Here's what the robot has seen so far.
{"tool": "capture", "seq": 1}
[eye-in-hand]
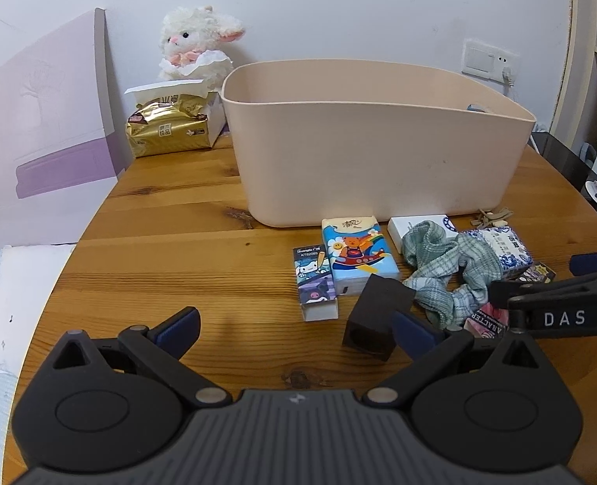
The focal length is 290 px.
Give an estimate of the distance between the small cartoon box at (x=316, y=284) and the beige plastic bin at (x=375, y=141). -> 4.1 in
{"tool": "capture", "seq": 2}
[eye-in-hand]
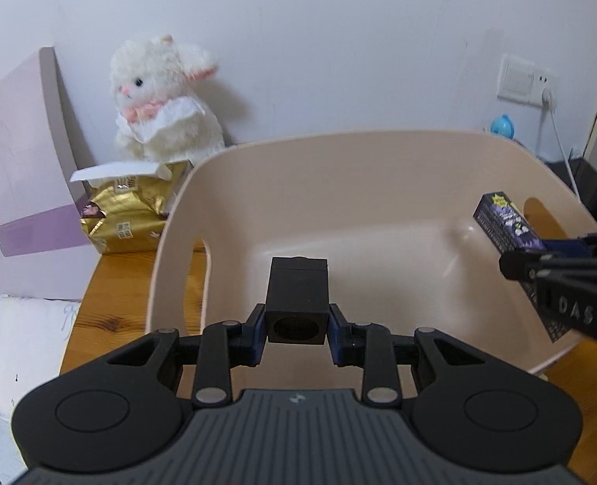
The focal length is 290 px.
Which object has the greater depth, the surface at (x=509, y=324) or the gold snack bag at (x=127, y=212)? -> The gold snack bag at (x=127, y=212)
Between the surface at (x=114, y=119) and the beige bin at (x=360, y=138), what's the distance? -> 16.9 in
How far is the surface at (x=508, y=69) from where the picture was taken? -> 14.2 in
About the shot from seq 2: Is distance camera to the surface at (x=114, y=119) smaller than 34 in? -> Yep
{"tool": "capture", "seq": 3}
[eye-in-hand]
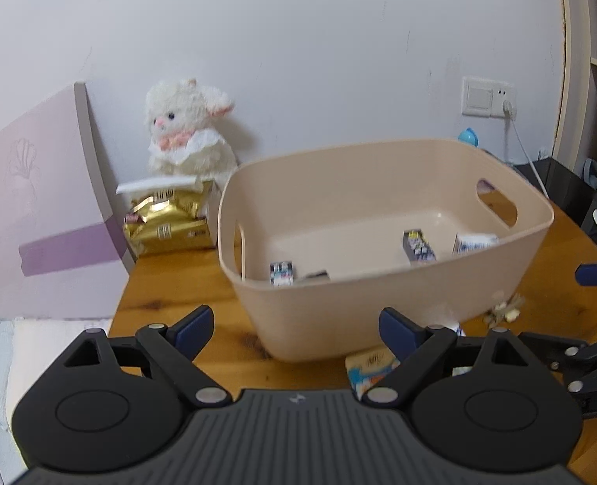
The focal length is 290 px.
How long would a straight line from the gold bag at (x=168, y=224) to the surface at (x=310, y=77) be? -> 14.1 in
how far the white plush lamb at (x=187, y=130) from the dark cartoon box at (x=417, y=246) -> 14.6 in
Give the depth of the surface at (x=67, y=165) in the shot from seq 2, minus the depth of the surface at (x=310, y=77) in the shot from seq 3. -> -4.1 in
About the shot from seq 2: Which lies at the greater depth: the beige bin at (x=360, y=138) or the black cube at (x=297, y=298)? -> The beige bin
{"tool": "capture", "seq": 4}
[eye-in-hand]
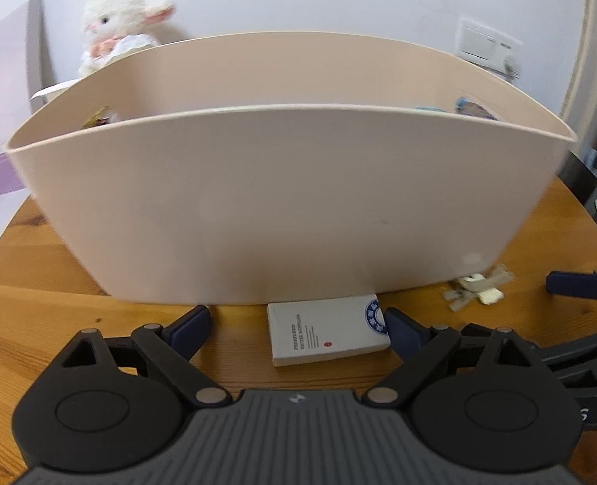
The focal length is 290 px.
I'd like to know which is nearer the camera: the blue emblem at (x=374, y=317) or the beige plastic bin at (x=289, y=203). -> The beige plastic bin
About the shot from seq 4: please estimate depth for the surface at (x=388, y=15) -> 14.4 in
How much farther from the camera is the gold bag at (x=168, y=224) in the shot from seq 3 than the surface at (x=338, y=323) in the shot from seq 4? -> 9.0 in
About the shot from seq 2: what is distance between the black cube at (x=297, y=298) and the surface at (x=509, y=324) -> 8.3 in
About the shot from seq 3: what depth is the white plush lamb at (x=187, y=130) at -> 16.2 in
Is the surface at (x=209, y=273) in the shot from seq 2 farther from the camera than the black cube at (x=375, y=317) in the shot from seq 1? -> Yep
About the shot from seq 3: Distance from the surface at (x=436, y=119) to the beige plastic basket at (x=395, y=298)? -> 20.8 in
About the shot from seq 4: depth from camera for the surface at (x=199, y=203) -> 3.6 in
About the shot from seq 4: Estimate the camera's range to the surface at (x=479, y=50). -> 15.5 in
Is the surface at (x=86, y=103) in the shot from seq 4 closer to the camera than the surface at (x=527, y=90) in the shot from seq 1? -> Yep
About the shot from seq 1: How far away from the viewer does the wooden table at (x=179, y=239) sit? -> 10.0 in
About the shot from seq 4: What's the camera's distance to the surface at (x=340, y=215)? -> 4.0 in
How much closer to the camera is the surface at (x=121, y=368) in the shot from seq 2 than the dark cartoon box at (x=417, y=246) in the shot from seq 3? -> 9.8 in
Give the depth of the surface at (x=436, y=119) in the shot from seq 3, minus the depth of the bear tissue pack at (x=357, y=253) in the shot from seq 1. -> 13.3 in
